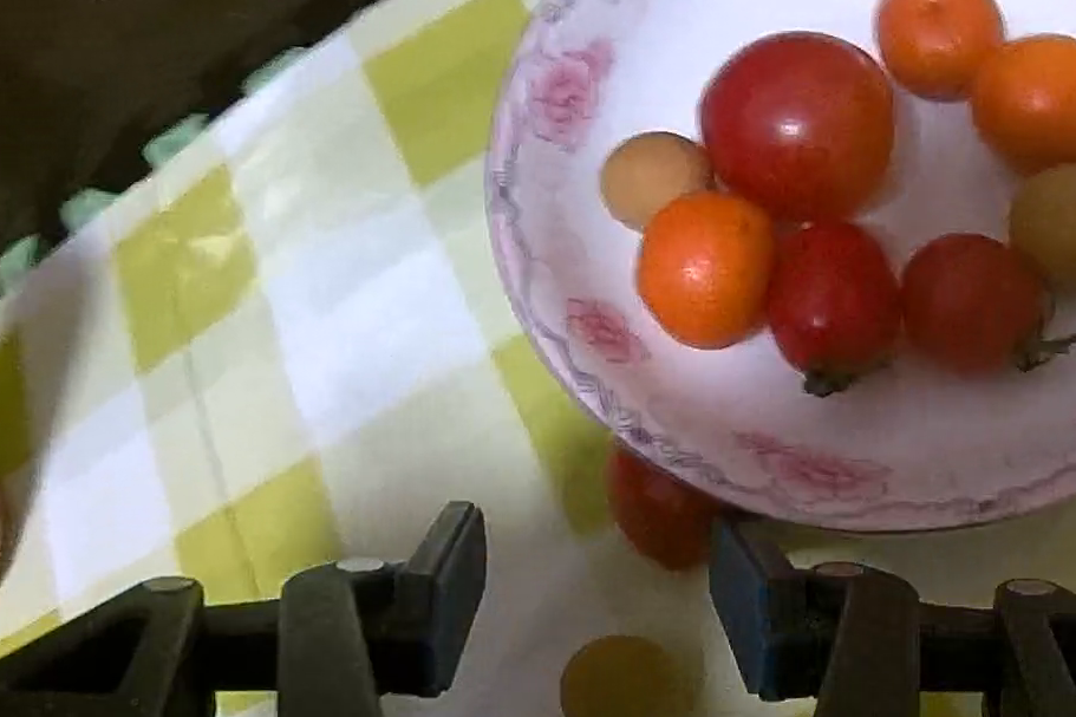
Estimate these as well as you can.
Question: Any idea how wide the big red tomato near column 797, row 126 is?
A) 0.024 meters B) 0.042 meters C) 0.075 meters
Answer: B

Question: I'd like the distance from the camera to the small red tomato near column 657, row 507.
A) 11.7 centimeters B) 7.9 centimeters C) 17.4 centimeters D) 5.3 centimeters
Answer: C

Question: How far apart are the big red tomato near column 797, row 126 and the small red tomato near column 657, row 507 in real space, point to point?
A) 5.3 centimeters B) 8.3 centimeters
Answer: B

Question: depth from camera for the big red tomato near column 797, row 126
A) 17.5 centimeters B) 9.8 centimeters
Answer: A

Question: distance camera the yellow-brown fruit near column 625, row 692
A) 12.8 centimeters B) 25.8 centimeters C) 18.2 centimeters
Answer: C

